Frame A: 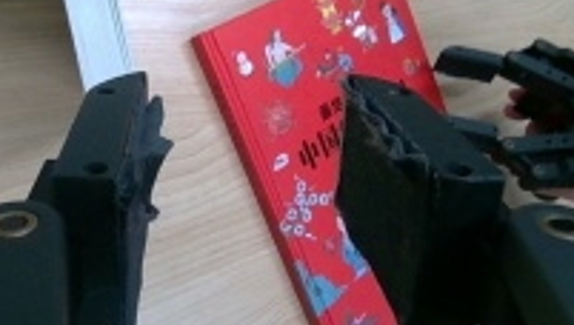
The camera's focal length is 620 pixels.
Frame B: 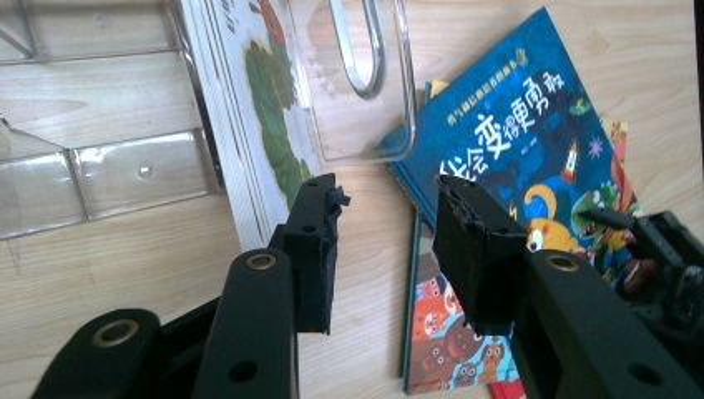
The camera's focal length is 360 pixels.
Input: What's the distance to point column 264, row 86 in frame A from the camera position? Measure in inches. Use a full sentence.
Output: Looking through the camera, point column 264, row 86 in frame A is about 13.9 inches away.
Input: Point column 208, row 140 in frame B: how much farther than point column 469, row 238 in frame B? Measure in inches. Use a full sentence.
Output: The depth gap between point column 469, row 238 in frame B and the farther point column 208, row 140 in frame B is 6.4 inches.
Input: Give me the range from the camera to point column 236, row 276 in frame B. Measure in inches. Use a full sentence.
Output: From where the picture was taken, point column 236, row 276 in frame B is about 2.7 inches away.
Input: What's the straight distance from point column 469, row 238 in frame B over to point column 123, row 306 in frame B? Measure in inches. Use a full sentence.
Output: A string stretched from point column 469, row 238 in frame B to point column 123, row 306 in frame B would measure 9.7 inches.
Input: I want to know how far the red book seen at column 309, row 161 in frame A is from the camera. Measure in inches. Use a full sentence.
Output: Along the camera's viewing axis, the red book seen at column 309, row 161 in frame A is 14.7 inches out.
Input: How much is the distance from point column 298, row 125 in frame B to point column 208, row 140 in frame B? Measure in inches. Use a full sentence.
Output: Measured point to point, point column 298, row 125 in frame B and point column 208, row 140 in frame B are 2.6 inches apart.
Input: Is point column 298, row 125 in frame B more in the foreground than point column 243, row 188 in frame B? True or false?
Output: False.
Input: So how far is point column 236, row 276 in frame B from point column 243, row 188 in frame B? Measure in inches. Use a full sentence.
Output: Going straight from point column 236, row 276 in frame B to point column 243, row 188 in frame B covers 3.5 inches.
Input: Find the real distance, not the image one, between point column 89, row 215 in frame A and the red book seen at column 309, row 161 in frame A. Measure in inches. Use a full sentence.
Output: The estimated distance from the red book seen at column 309, row 161 in frame A to point column 89, row 215 in frame A is 11.8 inches.
